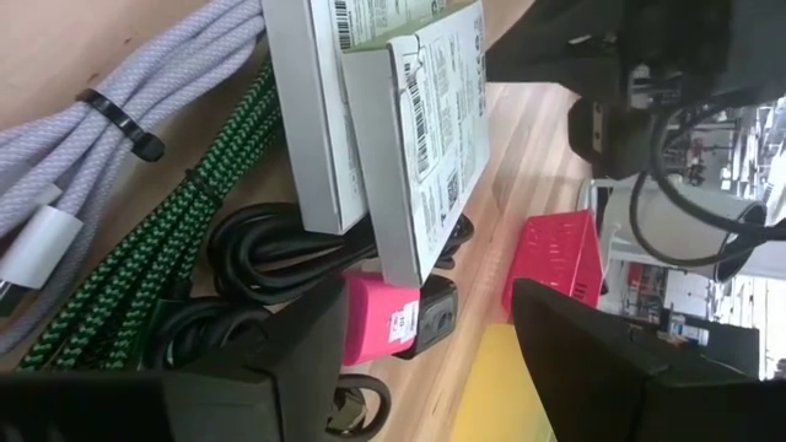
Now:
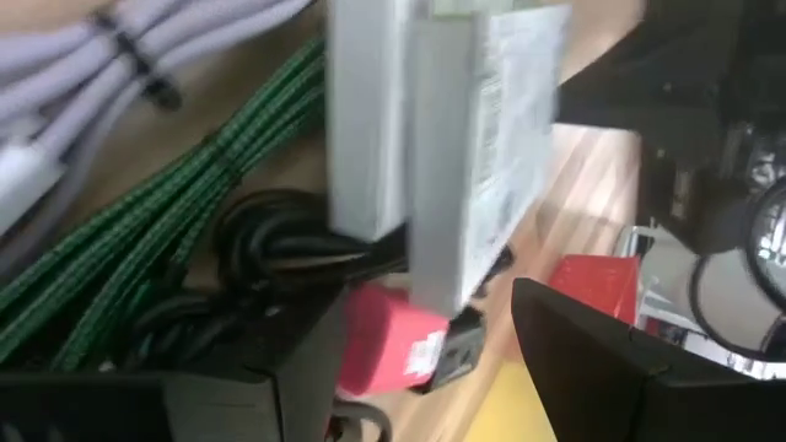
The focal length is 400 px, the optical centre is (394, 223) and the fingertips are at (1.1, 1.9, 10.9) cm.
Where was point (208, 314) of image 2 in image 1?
[216, 317]
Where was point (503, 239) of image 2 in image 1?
[456, 213]
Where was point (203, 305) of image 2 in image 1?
[210, 309]
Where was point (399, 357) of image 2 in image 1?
[381, 329]
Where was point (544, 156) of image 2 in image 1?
[485, 133]
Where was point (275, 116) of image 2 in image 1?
[243, 144]
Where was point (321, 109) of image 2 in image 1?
[280, 130]
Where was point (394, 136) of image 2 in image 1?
[344, 147]
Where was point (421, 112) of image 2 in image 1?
[358, 125]
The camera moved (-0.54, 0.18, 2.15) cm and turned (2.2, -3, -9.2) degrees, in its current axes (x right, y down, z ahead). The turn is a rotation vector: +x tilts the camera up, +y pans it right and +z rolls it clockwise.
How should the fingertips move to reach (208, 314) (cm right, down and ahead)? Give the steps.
Match in image 1: (216, 317)
Lens distortion: small
Without the rotation = (216, 317) rotated by (-2.2, 3, 9.2) degrees = (225, 303)
Parallax in x = 225 - 208 = 17 px
Pixels from centre = 225 - 394 = -169 px
Depth = (focal length * move right - pixels from centre * move ahead) / parallax = (400 * (-0.54) - (-169) * 2.15) / 17 = (-216 - (-363.35)) / 17 = 147.35 / 17 = 8.7 cm
Right of the camera = (x - centre x) * depth / focal length = (208 - 394) * 8.7 / 400 = -4.0 cm
Down from the camera = (y - centre y) * depth / focal length = (314 - 223) * 8.7 / 400 = 2.0 cm
Offset = (right, down, depth) - fingertips = (-4.0, 2.0, 8.7) - (1.1, 1.9, 10.9) = (-5.1, 0.1, -2.2) cm
Between the fingers? no
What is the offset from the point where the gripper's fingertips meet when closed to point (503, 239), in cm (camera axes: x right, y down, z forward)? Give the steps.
Match in image 1: (456, 213)
Lens distortion: small
Without the rotation = (456, 213) rotated by (-2.2, 3, 9.2) degrees = (477, 240)
Parallax in x = 477 - 503 = -26 px
Pixels from centre = 477 - 394 = 83 px
Depth = (focal length * move right - pixels from centre * move ahead) / parallax = (400 * (-0.54) - 83 * 2.15) / (-26) = (-216 - 178.45) / (-26) = -394.45 / (-26) = 15.2 cm
Right of the camera = (x - centre x) * depth / focal length = (503 - 394) * 15.2 / 400 = 4.1 cm
Down from the camera = (y - centre y) * depth / focal length = (239 - 223) * 15.2 / 400 = 0.6 cm
Offset = (right, down, depth) - fingertips = (4.1, 0.6, 15.2) - (1.1, 1.9, 10.9) = (3.0, -1.3, 4.3) cm
Between the fingers? no
